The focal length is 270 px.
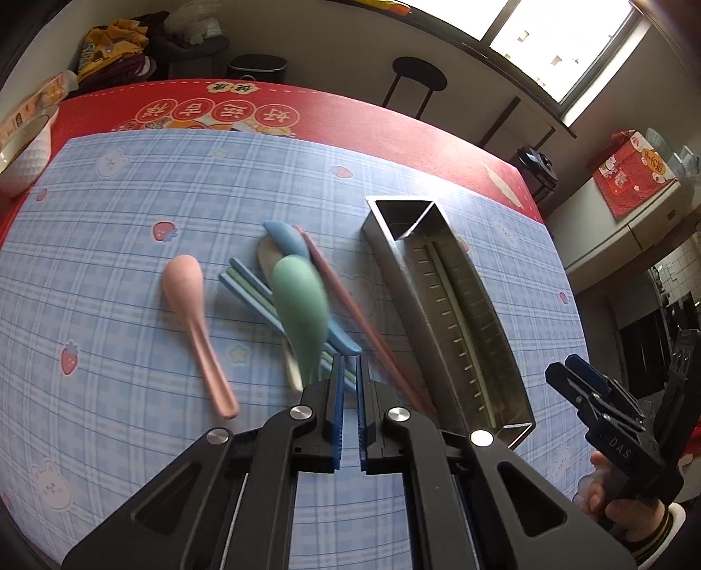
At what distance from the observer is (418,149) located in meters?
0.420

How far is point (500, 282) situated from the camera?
334mm

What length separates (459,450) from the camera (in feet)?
0.217

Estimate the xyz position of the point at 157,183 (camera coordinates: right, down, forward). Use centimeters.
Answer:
(-21.8, -12.3, 23.3)

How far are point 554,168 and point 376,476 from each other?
6.461ft

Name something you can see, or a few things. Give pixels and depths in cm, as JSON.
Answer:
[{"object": "pink plastic spoon", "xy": [193, 307], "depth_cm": 18.6}, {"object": "mint-green plastic spoon", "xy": [300, 298], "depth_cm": 13.5}, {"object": "blue plastic spoon", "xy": [285, 237], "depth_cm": 22.5}, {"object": "blue plaid cloth", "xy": [132, 197], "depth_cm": 21.6}, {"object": "cream spoon", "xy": [264, 259], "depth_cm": 22.3}, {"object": "green chopstick", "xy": [244, 282], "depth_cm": 20.7}]

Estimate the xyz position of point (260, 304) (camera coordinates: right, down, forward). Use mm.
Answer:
(-69, 10, 204)

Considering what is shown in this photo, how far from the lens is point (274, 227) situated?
0.228m

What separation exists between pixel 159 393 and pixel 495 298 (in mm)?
379

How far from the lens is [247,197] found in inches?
10.34

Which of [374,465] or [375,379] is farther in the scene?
[375,379]

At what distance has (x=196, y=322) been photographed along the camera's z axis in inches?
7.28

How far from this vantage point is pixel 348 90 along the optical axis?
37.88 inches

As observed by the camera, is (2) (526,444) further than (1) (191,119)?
No

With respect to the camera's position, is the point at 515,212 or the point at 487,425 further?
the point at 515,212

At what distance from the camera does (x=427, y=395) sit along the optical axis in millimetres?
229

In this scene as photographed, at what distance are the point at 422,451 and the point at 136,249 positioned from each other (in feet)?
0.905

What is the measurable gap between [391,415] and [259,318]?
161mm
